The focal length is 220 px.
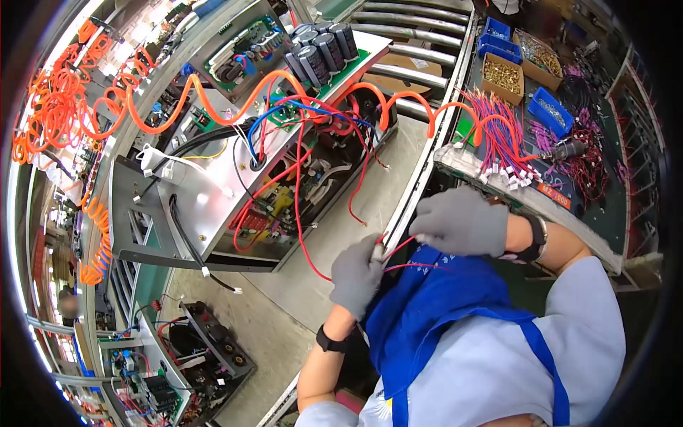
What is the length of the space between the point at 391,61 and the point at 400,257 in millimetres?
1791

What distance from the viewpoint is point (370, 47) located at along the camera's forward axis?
0.298m

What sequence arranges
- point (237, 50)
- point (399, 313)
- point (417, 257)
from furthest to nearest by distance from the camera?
point (417, 257) → point (399, 313) → point (237, 50)

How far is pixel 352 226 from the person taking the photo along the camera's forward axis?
506 millimetres

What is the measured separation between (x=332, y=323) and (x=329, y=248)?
23.0cm

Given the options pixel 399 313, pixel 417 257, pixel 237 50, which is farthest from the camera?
pixel 417 257

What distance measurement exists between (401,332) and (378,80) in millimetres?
943

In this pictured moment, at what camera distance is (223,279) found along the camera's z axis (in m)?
0.569

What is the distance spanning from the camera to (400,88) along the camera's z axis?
2.719 ft

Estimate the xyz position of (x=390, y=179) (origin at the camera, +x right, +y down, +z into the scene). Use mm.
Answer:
(125, -59, 513)

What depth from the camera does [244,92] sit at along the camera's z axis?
1.189ft

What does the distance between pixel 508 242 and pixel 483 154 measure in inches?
12.34

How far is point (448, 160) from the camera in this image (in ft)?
1.487

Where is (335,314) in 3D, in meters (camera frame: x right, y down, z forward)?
(-0.004, 0.162, 0.296)

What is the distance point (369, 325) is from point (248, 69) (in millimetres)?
637

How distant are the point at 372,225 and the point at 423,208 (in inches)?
8.75

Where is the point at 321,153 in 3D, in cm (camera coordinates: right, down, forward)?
(-4.2, -12.8, 54.0)

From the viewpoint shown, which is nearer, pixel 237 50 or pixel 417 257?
pixel 237 50

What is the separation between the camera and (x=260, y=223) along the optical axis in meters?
0.382

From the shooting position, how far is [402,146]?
0.525 meters

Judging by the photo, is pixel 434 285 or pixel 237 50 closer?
pixel 237 50

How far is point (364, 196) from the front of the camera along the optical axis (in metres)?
0.520
